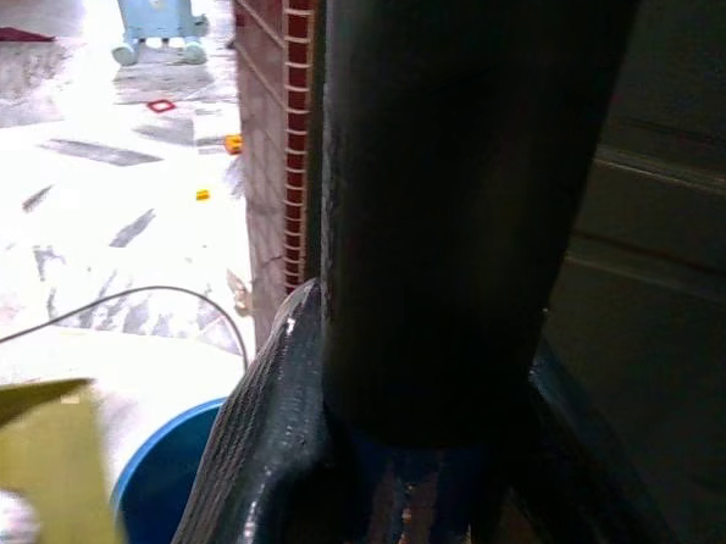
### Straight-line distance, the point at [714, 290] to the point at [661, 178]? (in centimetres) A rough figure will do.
The distance is about 13 cm.

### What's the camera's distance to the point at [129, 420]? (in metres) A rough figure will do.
It's roughly 0.85 m from the lens.

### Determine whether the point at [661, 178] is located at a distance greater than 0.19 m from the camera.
Yes

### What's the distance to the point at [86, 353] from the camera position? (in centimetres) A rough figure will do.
About 92 cm from the camera.

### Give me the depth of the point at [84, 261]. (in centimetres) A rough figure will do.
108 cm.

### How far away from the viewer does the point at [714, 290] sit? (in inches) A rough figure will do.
18 in from the camera.

